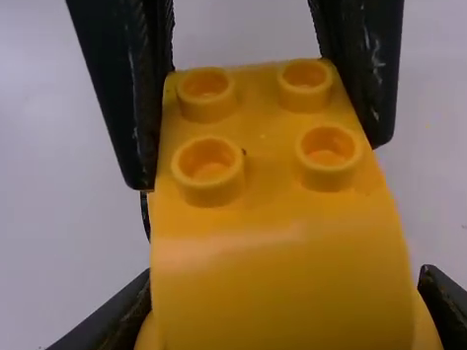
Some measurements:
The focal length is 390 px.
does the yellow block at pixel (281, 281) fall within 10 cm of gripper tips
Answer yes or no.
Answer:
Yes.
